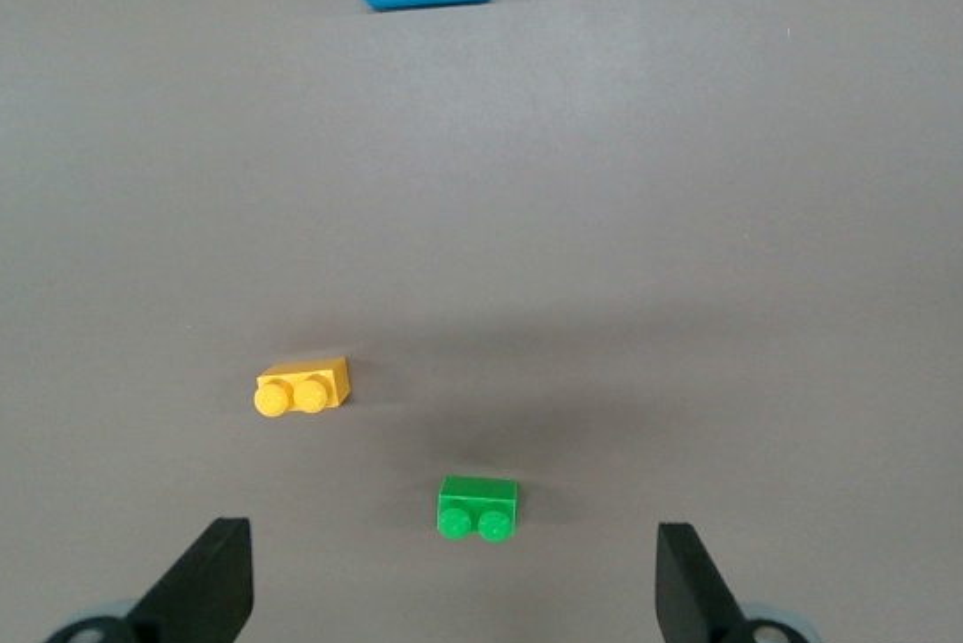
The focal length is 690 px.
<question>Would a robot that believes the yellow block at (301, 385) is further right than the green two-stud block at (473, 503) in this view be mistaken?
(A) yes (B) no</question>
<answer>A</answer>
<question>To separate the green two-stud block at (473, 503) from the yellow block at (301, 385) by inserting the gripper between them, on which side of the green two-stud block at (473, 503) does it enter in the image, right or left?
(A) right (B) left</question>
<answer>B</answer>
<question>If you index the photo as a matrix with rows counted from the top, does the yellow block at (301, 385) sit in an earlier row than the green two-stud block at (473, 503)?
(A) no (B) yes</question>
<answer>B</answer>
<question>Treating the image as a 2D array with row 0 at the bottom, is the yellow block at (301, 385) in a higher-numbered row than the green two-stud block at (473, 503)?
(A) no (B) yes</question>
<answer>B</answer>
